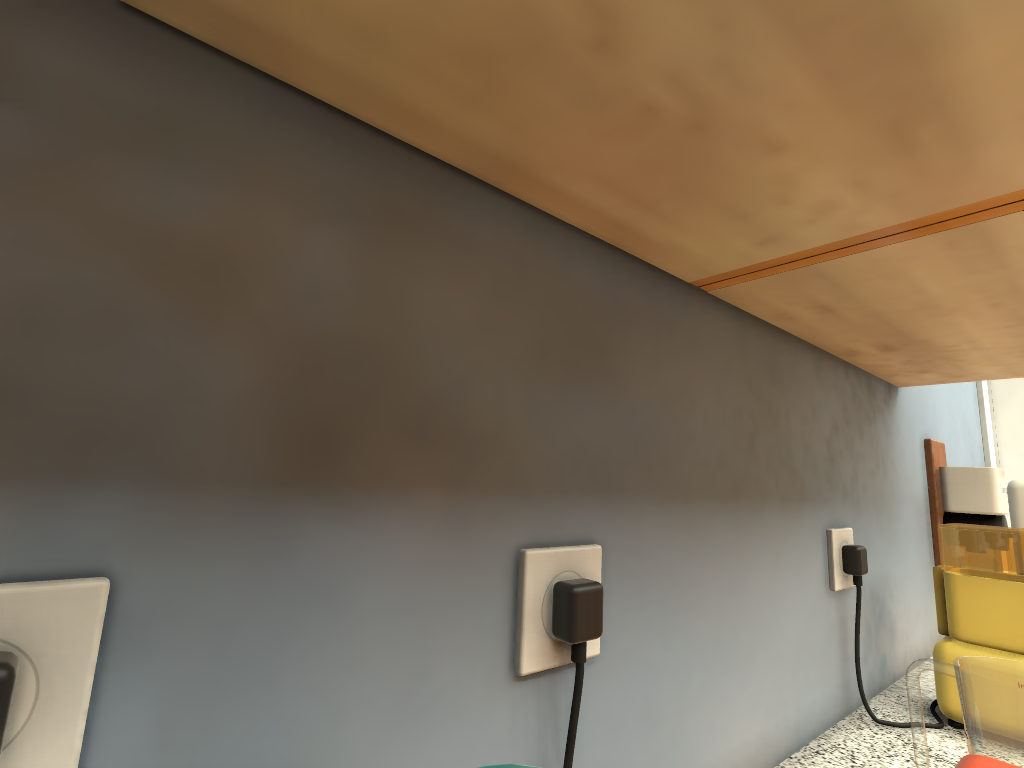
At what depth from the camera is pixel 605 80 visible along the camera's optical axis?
28.4 centimetres

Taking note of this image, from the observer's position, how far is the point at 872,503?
87.8cm

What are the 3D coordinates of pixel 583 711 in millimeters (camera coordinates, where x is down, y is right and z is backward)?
(253, 55, -399)

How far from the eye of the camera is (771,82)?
0.917ft

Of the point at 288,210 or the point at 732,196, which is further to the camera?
the point at 732,196

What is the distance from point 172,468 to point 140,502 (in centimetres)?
1.9

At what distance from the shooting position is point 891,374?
0.94 m

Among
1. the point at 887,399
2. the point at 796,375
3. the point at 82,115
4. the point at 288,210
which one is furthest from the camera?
the point at 887,399

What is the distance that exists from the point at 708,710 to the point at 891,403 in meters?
0.80

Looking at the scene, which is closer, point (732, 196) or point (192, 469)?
point (192, 469)

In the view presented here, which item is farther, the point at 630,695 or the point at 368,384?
the point at 630,695

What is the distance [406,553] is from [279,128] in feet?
0.85

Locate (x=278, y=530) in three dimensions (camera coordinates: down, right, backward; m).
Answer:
(0.077, -0.123, -0.272)

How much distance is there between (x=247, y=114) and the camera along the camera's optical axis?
28.4 centimetres

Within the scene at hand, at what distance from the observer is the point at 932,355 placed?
0.80 metres

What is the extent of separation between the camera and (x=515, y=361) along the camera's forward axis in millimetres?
391

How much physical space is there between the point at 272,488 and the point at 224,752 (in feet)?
0.41

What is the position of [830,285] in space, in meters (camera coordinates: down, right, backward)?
(-0.105, 0.339, -0.550)

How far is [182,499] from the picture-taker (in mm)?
246

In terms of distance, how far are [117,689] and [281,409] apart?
139mm

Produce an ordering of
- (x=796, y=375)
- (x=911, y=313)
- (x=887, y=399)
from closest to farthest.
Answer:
(x=911, y=313) → (x=796, y=375) → (x=887, y=399)

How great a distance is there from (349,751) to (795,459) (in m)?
0.64

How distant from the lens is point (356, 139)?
0.33m
